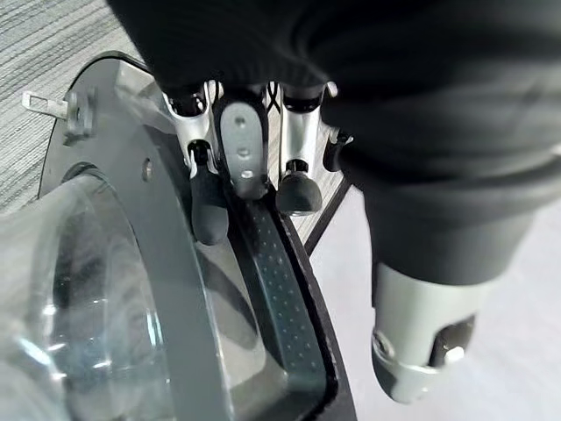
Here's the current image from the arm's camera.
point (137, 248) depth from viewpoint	15.5 centimetres
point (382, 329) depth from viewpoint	7.2 centimetres
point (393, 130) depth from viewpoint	4.9 centimetres
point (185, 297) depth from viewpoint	11.9 centimetres
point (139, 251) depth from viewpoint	15.3 centimetres
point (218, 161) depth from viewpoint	11.9 centimetres
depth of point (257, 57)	6.3 centimetres
